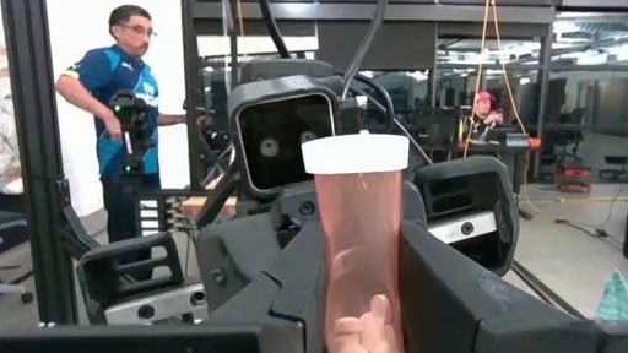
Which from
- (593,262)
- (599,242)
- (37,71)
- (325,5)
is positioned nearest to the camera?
(37,71)

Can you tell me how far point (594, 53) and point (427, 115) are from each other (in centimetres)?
199.5

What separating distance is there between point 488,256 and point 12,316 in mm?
2828

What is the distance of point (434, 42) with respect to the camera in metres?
4.250

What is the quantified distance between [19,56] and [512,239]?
1.792ft

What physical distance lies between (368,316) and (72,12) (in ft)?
11.355

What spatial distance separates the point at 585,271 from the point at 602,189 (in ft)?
7.659

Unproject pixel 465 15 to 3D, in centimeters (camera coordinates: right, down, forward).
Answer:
(161.5, -171.7, 418.1)

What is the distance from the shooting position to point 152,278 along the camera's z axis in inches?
6.67

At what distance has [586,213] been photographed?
4.075 m

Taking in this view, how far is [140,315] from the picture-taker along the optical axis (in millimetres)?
159

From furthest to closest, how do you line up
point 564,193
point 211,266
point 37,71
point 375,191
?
point 564,193
point 37,71
point 211,266
point 375,191

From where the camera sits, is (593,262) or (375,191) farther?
(593,262)

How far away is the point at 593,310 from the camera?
2350 mm

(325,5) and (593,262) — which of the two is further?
(325,5)

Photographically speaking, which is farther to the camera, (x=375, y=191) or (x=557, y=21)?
(x=557, y=21)

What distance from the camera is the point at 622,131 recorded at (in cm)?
435.8

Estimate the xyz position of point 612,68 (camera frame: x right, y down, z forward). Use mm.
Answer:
(3303, -1200, 4246)

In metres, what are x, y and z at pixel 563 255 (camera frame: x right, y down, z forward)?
(2.034, 0.644, 3.154)

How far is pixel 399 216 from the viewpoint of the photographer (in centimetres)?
9.8

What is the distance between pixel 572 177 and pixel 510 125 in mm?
1069

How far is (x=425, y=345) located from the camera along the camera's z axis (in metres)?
0.084

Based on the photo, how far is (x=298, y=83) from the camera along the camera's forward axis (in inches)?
6.74
